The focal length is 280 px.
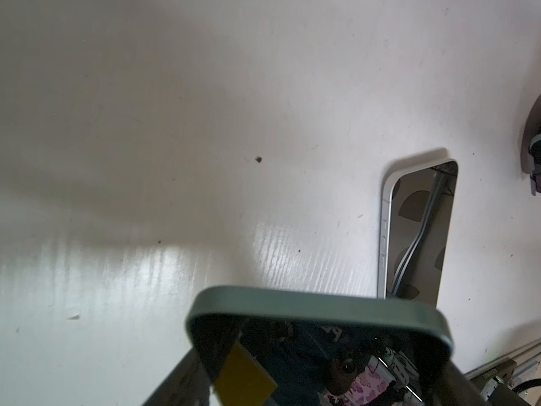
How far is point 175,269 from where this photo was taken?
5.63 inches

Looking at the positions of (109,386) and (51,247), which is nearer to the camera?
(51,247)

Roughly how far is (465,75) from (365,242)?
135mm

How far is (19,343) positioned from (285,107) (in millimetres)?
141

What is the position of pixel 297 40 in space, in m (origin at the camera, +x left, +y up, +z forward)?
(-0.014, 0.072, 0.132)

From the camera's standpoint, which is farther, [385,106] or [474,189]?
[474,189]

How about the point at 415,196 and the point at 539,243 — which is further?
the point at 539,243

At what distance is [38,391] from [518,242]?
0.438 metres

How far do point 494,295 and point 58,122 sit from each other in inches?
17.09

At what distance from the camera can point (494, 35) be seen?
18.4 cm

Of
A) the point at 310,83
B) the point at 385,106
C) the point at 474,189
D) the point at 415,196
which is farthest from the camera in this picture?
the point at 474,189

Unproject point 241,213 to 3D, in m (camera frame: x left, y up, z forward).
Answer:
(0.013, -0.005, 0.147)

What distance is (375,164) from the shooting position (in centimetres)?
17.3

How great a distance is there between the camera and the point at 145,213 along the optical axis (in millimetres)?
131

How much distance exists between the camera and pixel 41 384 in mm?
136

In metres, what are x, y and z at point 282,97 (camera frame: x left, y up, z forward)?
(-0.007, 0.047, 0.137)

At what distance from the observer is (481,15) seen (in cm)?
17.3

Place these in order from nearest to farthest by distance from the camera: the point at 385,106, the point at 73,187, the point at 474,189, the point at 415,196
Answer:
the point at 73,187 < the point at 385,106 < the point at 415,196 < the point at 474,189

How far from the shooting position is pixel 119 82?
0.374ft

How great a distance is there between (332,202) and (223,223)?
65 millimetres

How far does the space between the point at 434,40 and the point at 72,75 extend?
7.33 inches

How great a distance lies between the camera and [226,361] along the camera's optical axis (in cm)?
8.7

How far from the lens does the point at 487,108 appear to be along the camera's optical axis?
0.204 m
